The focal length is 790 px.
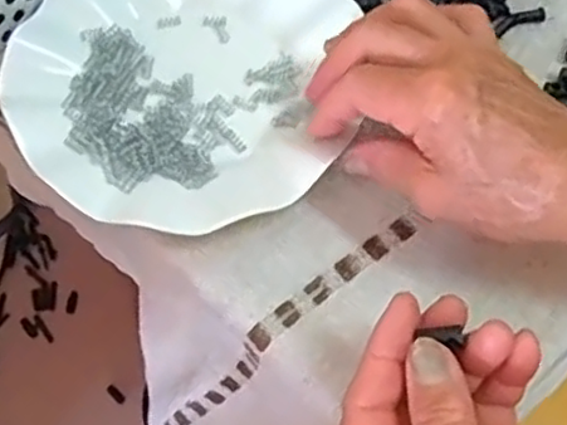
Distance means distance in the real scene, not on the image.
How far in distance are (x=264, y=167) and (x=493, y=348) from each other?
14.3cm

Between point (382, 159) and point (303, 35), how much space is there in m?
0.098

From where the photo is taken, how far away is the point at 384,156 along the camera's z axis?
36.4cm

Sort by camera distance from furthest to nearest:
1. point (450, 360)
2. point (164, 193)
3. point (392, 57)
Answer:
point (164, 193) > point (392, 57) > point (450, 360)

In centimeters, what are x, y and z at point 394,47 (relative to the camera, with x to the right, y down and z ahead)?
(4.8, -7.2, 34.1)

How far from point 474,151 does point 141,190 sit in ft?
0.530

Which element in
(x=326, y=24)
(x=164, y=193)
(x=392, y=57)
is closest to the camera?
(x=392, y=57)

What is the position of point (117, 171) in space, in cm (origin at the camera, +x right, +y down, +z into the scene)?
(-8.2, -2.0, 38.7)

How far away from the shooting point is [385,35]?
34.6 centimetres

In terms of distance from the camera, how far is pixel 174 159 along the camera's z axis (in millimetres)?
394

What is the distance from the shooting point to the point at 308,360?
35.7 centimetres

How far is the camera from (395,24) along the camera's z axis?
0.349 metres

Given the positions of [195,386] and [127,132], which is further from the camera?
[195,386]

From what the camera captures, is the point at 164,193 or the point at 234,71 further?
the point at 234,71

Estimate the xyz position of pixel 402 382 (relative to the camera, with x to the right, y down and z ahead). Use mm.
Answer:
(46, 65, 307)

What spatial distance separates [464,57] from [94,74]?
0.199 meters

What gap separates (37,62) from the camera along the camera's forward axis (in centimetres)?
40.9

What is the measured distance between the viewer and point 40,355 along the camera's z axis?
0.882m

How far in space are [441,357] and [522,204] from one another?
6.8 cm

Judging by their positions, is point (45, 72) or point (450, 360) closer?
point (450, 360)

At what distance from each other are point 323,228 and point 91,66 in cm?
15.3

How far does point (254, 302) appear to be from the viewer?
0.372m

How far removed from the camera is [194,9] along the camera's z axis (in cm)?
43.8
